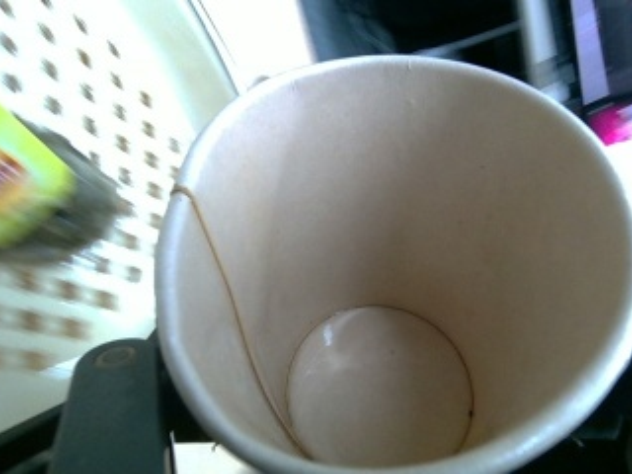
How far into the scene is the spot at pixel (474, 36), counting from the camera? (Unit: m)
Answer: The spot at pixel (474, 36) sits about 1.68 m away.
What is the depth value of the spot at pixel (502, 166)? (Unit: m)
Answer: It's about 0.09 m away.
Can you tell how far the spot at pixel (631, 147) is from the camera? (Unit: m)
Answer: 1.55 m, roughly.
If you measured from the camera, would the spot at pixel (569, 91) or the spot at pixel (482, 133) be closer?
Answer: The spot at pixel (482, 133), it seems.
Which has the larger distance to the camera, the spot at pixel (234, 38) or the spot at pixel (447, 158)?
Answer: Probably the spot at pixel (234, 38).
